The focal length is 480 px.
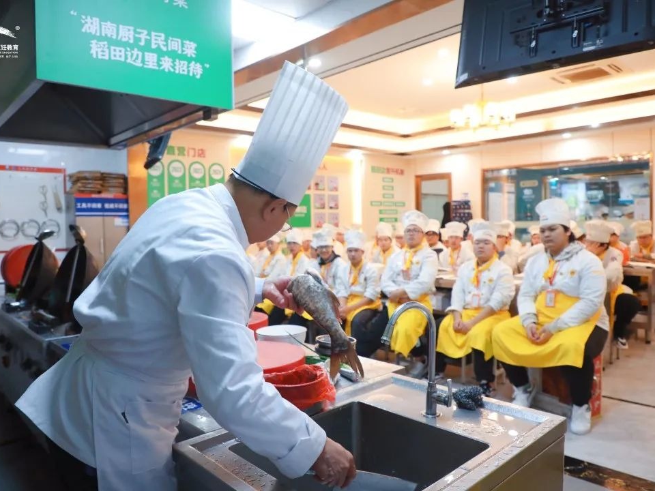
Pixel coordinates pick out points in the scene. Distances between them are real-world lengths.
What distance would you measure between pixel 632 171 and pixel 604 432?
6.49 m

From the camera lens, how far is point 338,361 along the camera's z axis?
1.47 metres

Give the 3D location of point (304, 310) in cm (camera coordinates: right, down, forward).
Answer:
(-7, 20, 150)

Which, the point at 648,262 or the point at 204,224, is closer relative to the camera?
the point at 204,224

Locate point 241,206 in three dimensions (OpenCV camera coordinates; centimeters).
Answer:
(-21, -9, 118)

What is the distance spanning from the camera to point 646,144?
315 inches

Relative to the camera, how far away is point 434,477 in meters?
1.40

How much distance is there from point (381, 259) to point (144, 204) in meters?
3.68

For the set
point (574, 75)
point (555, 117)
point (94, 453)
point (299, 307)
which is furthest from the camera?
point (555, 117)

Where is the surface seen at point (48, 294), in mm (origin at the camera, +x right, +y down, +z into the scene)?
(-1650, 292, 2846)

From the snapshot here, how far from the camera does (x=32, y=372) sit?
236 cm

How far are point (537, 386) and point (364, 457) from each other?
2.51m

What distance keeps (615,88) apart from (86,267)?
7561mm

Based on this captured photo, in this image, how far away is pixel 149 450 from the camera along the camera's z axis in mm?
1162

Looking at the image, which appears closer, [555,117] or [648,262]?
[648,262]

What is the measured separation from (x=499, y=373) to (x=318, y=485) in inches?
137

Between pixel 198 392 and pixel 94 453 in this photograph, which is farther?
pixel 94 453

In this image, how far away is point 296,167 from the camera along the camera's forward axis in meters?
1.19

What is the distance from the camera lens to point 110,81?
1.88m

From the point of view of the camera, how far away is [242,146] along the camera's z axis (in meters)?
8.35

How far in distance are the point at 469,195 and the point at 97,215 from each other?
7141 mm

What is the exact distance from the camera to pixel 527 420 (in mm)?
1371

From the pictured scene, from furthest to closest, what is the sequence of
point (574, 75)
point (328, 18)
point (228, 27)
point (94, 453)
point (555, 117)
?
point (555, 117)
point (574, 75)
point (328, 18)
point (228, 27)
point (94, 453)
